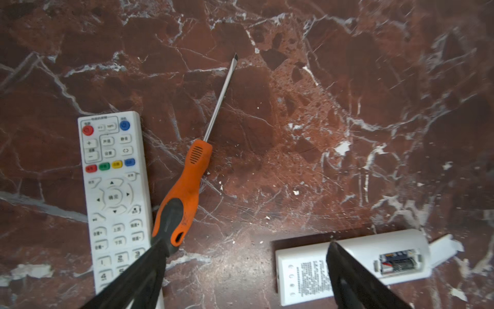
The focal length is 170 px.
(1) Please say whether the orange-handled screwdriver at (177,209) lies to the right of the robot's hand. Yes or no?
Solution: no
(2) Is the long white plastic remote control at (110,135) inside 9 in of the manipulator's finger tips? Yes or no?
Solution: yes
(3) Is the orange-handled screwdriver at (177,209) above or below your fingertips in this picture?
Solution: above
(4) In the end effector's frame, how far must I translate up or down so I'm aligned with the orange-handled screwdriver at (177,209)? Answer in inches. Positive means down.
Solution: 0.9
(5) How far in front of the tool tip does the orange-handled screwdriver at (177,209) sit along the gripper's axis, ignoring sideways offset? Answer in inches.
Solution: 2.2
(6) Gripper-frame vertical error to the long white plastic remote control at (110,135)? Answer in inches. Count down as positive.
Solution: -1.2
